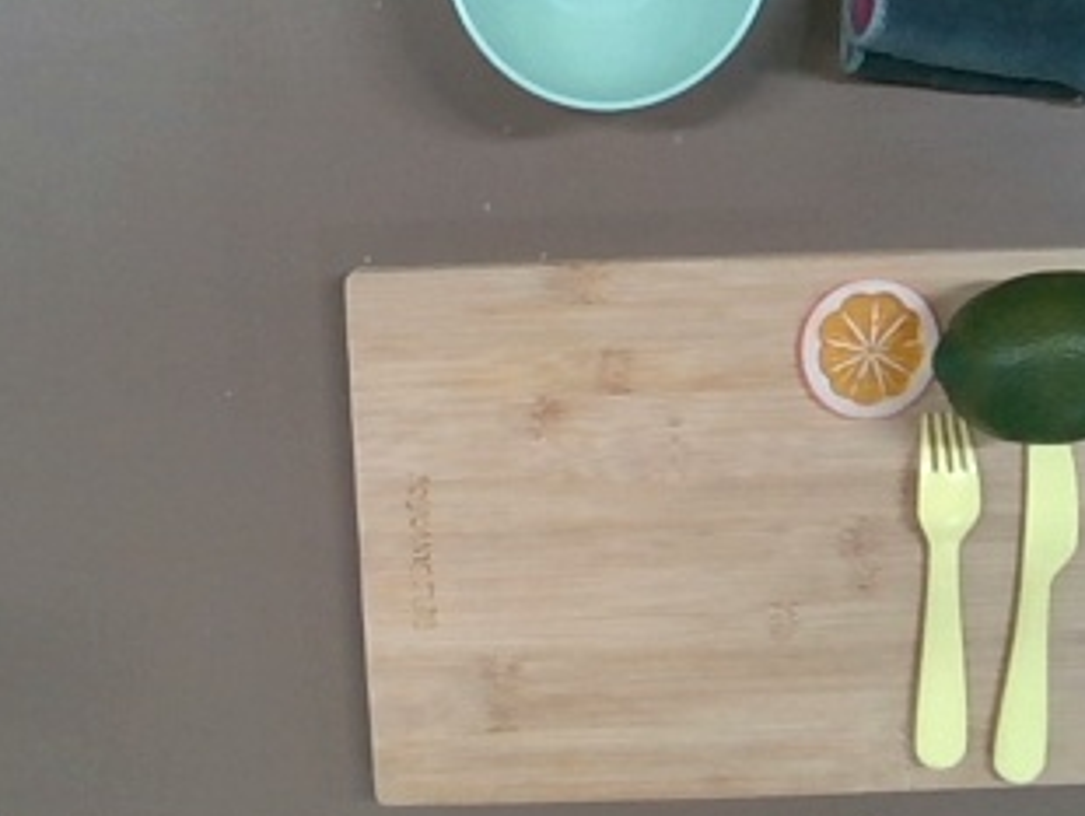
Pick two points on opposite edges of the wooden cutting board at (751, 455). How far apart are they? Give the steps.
Physical span ≈ 23.5 cm
Opposite edges: (745, 260), (762, 792)
Apparent span = √((762 − 745)² + (792 − 260)²) = 532 px
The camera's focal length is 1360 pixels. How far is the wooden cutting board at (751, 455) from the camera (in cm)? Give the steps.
Distance = focal length × physical span ÷ apparent span = 1360 × 23.5 ÷ 532 = 60.1 cm
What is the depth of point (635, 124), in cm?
55.5
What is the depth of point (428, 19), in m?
0.55
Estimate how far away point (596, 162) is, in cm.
55.8
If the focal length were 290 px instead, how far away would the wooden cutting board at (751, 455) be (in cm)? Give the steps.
Distance = focal length × physical span ÷ apparent span = 290 × 23.5 ÷ 532 = 12.8 cm
